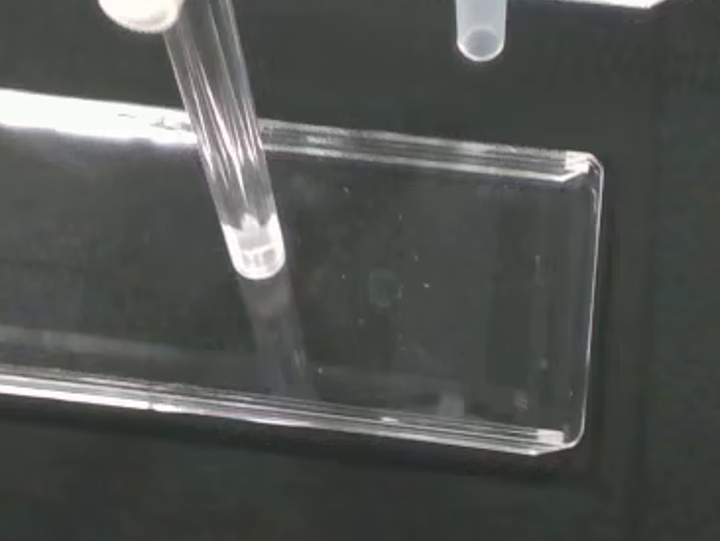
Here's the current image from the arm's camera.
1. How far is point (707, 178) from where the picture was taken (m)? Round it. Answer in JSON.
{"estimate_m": 0.37}
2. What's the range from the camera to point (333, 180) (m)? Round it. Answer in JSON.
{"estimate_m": 0.37}
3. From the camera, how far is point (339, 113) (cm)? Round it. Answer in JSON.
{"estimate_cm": 38}
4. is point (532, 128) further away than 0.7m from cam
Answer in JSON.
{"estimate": false}
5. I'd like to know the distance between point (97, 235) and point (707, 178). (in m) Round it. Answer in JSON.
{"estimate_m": 0.19}
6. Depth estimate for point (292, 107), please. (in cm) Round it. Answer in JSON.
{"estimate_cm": 38}
